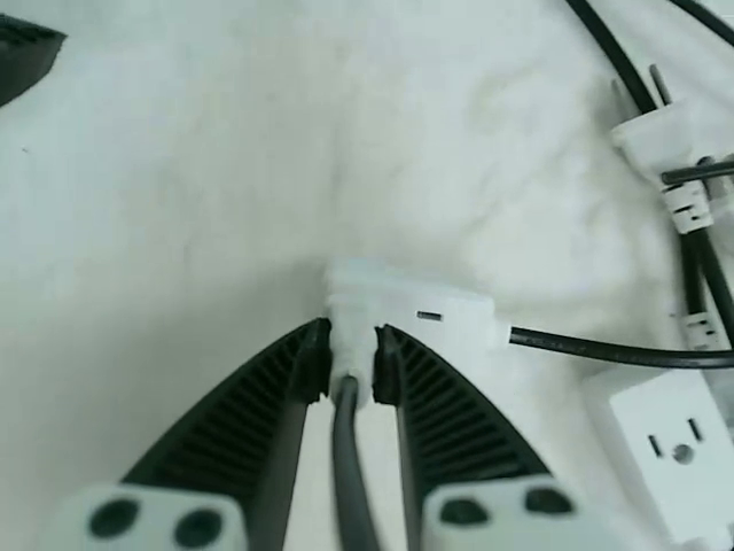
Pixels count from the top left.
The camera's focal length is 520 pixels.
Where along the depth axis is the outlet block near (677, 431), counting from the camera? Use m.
Maybe 0.145 meters.

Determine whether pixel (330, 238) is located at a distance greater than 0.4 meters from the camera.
No

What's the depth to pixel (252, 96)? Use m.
0.165 meters, roughly.

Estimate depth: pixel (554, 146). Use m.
Somewhere near 0.167 meters.

